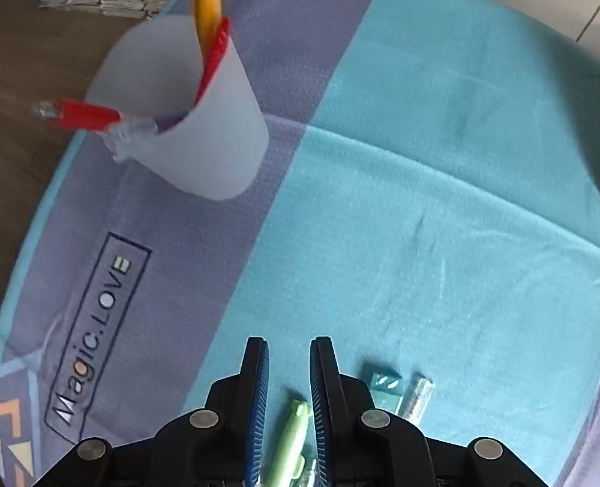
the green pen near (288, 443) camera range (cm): 18.7
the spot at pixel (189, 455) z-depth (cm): 6.0
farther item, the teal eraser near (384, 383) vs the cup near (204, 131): teal eraser
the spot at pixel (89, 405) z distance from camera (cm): 21.2
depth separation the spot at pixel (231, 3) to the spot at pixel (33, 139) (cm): 65.1
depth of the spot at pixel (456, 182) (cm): 21.1
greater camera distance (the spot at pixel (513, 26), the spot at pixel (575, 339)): spot at pixel (513, 26)
